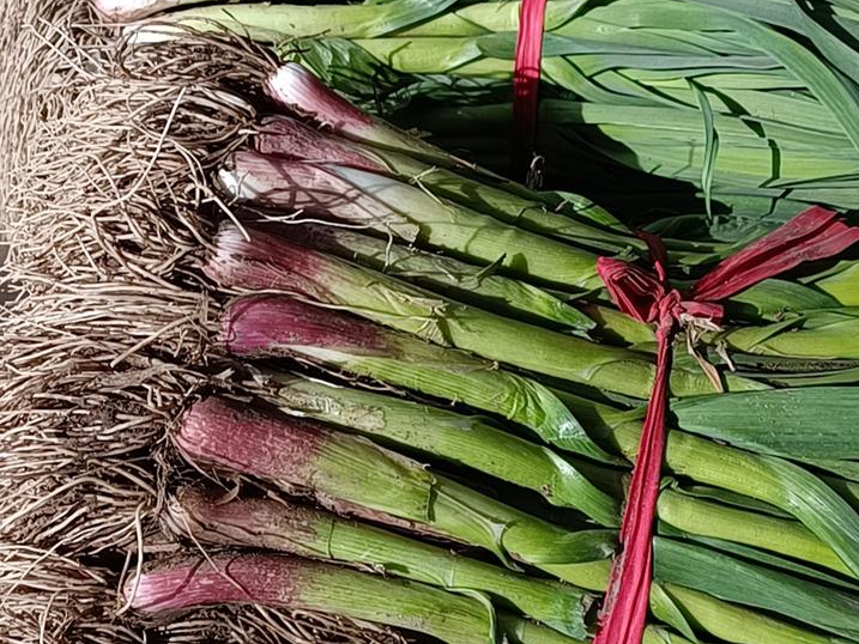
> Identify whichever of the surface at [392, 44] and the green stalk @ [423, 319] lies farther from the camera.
the surface at [392, 44]
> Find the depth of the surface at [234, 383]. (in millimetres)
524 mm
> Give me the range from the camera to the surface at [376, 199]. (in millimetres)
543 mm
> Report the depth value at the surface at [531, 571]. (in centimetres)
53.0 cm
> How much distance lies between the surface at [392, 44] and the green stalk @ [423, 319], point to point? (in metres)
0.133 m
